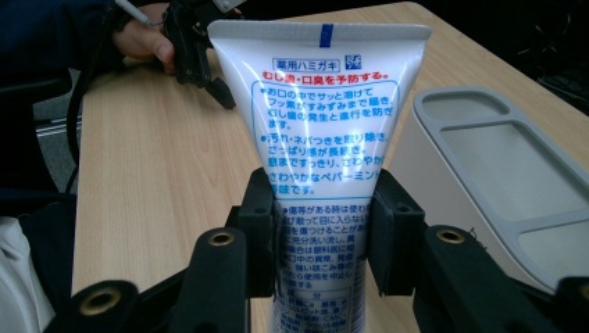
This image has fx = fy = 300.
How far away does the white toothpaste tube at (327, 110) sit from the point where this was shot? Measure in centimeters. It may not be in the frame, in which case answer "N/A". 8.0
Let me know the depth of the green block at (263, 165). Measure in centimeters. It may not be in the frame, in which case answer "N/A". N/A
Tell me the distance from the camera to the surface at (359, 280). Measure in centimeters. 8.9
